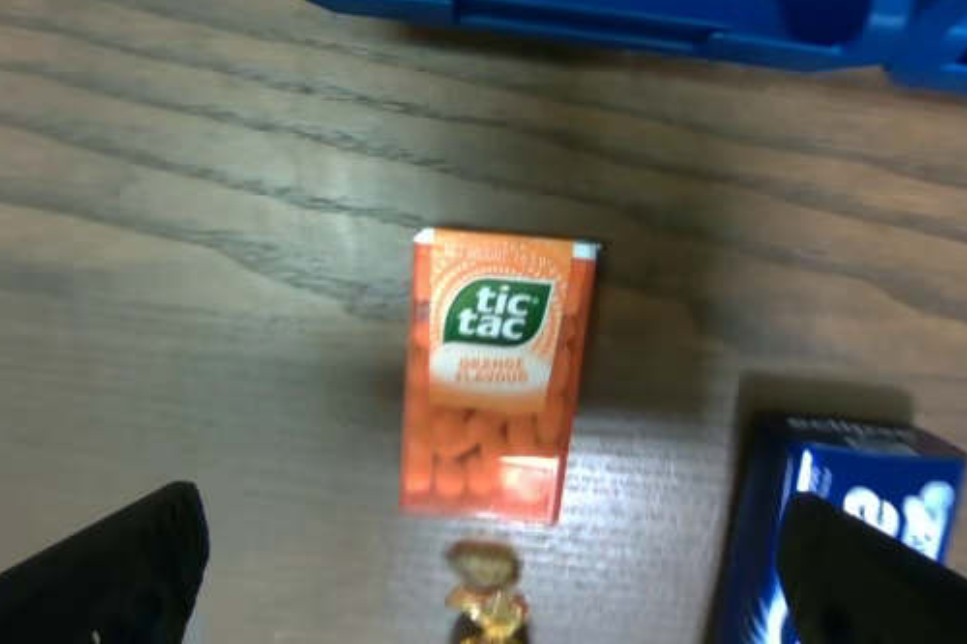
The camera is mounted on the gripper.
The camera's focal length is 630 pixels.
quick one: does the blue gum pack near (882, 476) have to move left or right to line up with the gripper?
left
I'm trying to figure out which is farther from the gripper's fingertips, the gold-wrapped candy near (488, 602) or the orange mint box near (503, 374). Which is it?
gold-wrapped candy
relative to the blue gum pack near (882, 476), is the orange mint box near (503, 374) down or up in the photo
up
